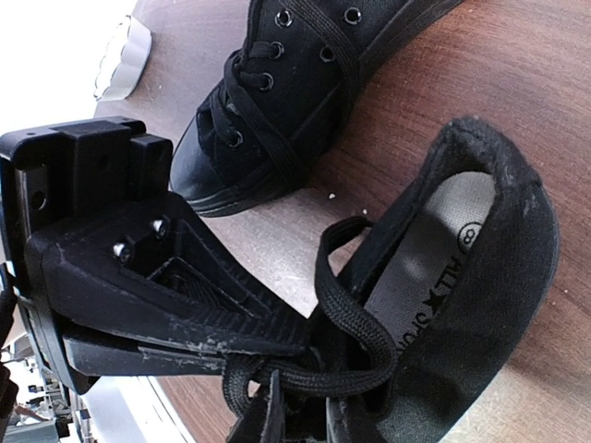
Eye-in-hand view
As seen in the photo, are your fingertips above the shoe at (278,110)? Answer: No.
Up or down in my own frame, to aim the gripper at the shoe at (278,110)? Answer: Up.
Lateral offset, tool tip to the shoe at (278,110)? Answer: Left by 12 millimeters.
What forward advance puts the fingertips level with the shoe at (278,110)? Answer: About 87 millimeters.
